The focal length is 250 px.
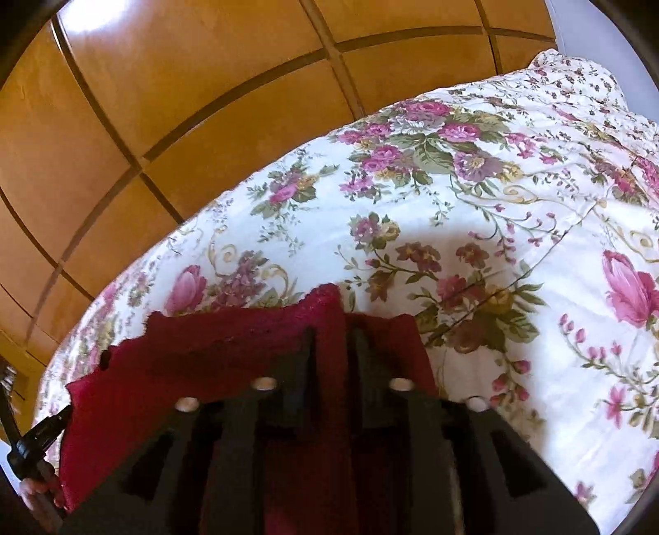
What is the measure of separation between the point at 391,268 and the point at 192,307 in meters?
0.172

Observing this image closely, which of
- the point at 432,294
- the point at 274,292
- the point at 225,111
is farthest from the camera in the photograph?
the point at 225,111

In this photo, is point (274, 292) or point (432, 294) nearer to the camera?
point (432, 294)

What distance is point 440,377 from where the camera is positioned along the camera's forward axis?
3.91 inches

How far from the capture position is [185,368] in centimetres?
14.6

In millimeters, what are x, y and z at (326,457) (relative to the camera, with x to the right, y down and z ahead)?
(-1, 77, 86)

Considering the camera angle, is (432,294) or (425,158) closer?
(432,294)

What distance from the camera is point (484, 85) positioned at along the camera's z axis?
285mm

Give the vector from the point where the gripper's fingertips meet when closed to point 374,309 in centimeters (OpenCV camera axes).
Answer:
(2.4, -1.7, 0.8)

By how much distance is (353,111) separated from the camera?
385mm

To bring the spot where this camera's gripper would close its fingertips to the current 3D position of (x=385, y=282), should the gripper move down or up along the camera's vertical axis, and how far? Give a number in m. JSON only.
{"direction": "up", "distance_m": 0.032}

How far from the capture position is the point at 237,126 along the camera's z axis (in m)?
0.353

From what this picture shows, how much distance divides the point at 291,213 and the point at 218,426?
0.635ft

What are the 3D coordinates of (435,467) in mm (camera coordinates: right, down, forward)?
(26, 46, 43)

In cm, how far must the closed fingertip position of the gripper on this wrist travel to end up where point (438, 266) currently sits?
7.5

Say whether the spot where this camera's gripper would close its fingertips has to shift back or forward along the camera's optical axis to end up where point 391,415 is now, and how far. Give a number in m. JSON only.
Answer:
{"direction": "back", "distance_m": 0.062}

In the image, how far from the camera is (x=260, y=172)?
1.070 feet

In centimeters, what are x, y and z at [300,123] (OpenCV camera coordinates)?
(-4.9, -26.5, 38.1)

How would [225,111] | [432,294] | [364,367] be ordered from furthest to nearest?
1. [225,111]
2. [432,294]
3. [364,367]

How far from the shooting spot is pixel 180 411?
0.060 metres

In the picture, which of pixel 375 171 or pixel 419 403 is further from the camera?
pixel 375 171

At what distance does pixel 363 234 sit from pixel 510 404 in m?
0.141

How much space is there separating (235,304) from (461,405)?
0.533 ft

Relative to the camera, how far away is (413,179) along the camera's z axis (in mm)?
196

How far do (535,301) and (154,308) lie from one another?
1.102ft

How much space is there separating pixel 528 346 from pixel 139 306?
379 millimetres

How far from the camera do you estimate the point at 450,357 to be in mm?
103
